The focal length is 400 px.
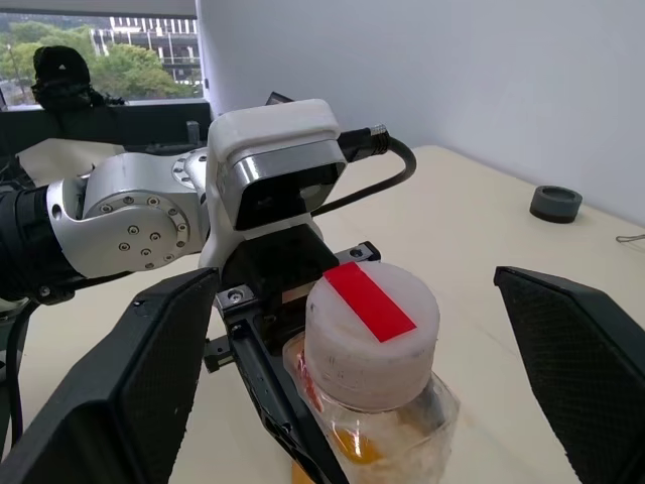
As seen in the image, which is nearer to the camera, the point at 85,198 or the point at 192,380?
the point at 192,380

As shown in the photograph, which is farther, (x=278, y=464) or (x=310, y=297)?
(x=278, y=464)

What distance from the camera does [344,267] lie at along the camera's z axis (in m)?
0.129

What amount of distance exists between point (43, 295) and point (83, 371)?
0.707ft

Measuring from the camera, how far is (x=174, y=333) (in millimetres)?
75

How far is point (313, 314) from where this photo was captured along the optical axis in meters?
0.115

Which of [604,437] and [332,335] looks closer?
[604,437]

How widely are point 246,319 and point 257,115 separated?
0.262ft

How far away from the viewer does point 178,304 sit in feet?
0.258

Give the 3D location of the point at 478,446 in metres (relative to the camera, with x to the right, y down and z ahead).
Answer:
(0.115, 0.145, 0.281)

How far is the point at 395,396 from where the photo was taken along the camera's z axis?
111 mm

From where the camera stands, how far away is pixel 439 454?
12.6 centimetres

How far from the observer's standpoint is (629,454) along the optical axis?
64 millimetres

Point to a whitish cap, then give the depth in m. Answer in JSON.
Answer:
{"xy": [371, 336], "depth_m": 0.106}

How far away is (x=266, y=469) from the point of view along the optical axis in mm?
259

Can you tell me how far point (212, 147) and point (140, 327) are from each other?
0.308ft

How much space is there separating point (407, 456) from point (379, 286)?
0.051 metres

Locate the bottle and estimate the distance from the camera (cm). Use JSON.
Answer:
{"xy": [369, 388], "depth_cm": 10.8}

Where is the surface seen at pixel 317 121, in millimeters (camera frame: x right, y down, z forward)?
(0, -45, 146)
